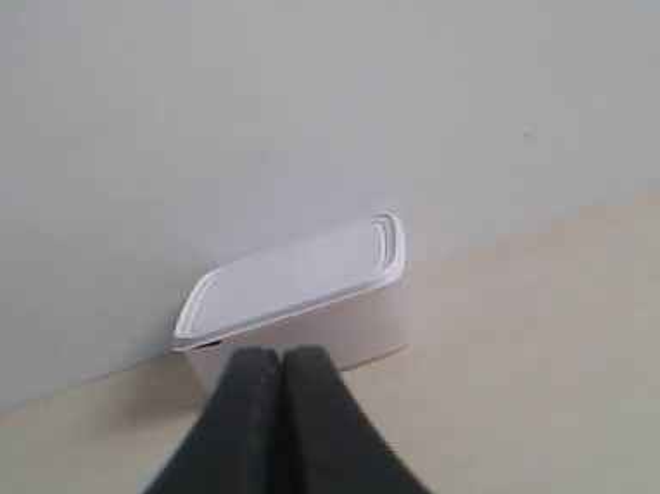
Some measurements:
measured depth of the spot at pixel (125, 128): 27 in
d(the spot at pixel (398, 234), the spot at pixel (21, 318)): 14 in
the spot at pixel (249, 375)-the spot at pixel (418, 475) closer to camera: the spot at pixel (249, 375)
